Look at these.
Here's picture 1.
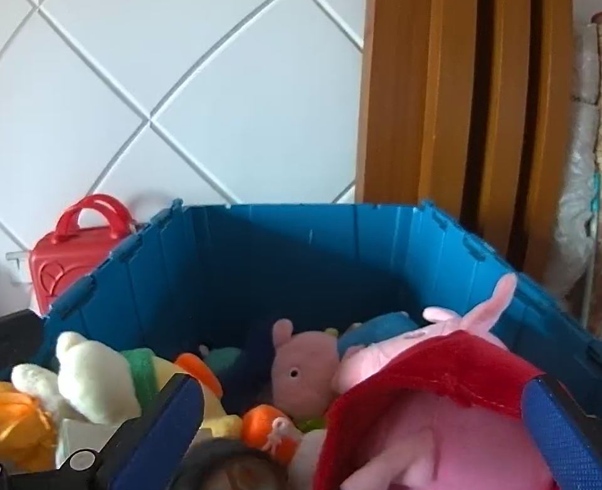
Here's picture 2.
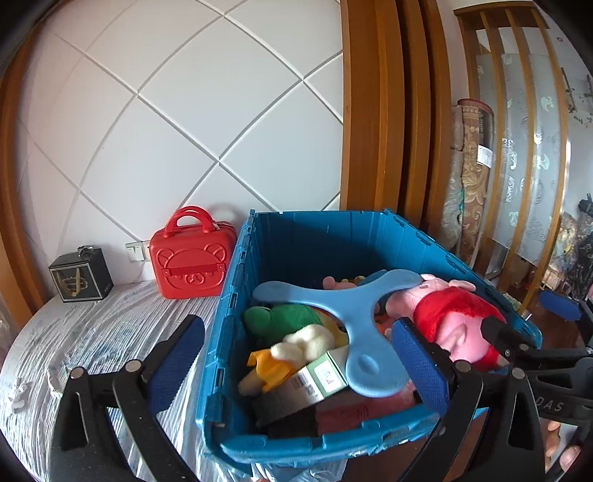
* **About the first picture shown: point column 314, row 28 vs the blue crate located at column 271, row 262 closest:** The blue crate located at column 271, row 262
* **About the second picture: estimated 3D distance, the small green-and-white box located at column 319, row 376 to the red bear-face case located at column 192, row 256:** 55.1 cm
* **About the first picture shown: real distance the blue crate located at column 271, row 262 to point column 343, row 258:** 10.8 cm
